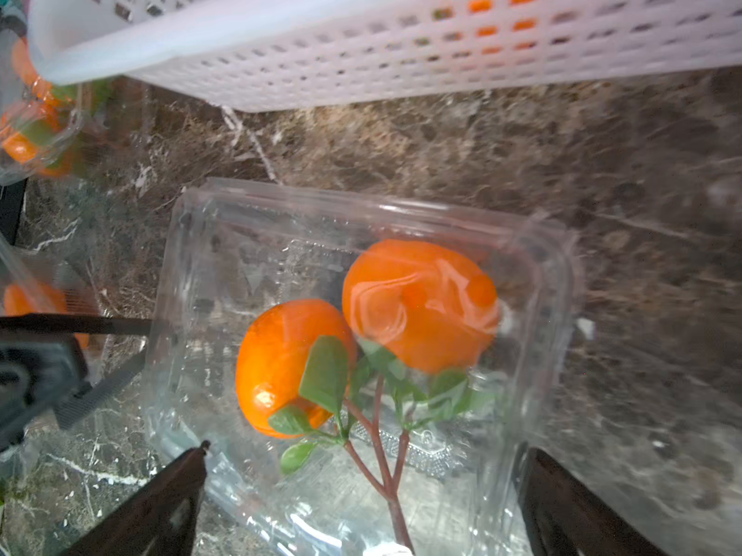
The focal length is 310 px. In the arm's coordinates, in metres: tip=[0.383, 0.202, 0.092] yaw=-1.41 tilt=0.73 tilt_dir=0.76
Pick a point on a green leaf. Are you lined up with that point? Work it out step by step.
Green leaf: at (294, 458)
Spot straight below the gripper: (428, 405)
Gap right in the image ≈ -0.055 m
Gap up in the image ≈ -0.020 m
Image right, in the arm's axes = (cos(yaw), sin(yaw)) = (cos(-1.41), sin(-1.41)) = (0.160, -0.987)
Image up, in the arm's axes = (-sin(yaw), cos(yaw)) = (0.987, 0.160)
Move = gap right · image right + gap up · image up = -0.055 · (0.160, -0.987) + (-0.020) · (0.987, 0.160) = (-0.029, 0.051) m
New position = tip + move = (0.383, 0.202) + (-0.029, 0.051) = (0.354, 0.253) m
Length of the move = √((-0.029)² + 0.051²) = 0.059 m
Lined up (within 0.02 m)? 0.059 ≥ 0.02, so no
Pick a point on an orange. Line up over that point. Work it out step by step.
Orange: at (263, 360)
Spot straight below the gripper: (428, 405)
Gap right in the image ≈ -0.052 m
Gap up in the image ≈ 0.026 m
Image right, in the arm's axes = (cos(yaw), sin(yaw)) = (cos(-1.41), sin(-1.41)) = (0.160, -0.987)
Image up, in the arm's axes = (-sin(yaw), cos(yaw)) = (0.987, 0.160)
Move = gap right · image right + gap up · image up = -0.052 · (0.160, -0.987) + 0.026 · (0.987, 0.160) = (0.017, 0.055) m
New position = tip + move = (0.383, 0.202) + (0.017, 0.055) = (0.400, 0.257) m
Length of the move = √(0.017² + 0.055²) = 0.058 m
Lined up before moving (within 0.02 m)? 0.058 ≥ 0.02, so no
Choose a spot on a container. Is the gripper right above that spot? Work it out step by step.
Container: at (263, 246)
Spot straight below the gripper: (428, 405)
Gap right in the image ≈ -0.115 m
Gap up in the image ≈ 0.091 m
Image right, in the arm's axes = (cos(yaw), sin(yaw)) = (cos(-1.41), sin(-1.41)) = (0.160, -0.987)
Image up, in the arm's axes = (-sin(yaw), cos(yaw)) = (0.987, 0.160)
Move = gap right · image right + gap up · image up = -0.115 · (0.160, -0.987) + 0.091 · (0.987, 0.160) = (0.071, 0.128) m
New position = tip + move = (0.383, 0.202) + (0.071, 0.128) = (0.454, 0.330) m
Length of the move = √(0.071² + 0.128²) = 0.146 m
Lined up (within 0.02 m)? 0.146 ≥ 0.02, so no
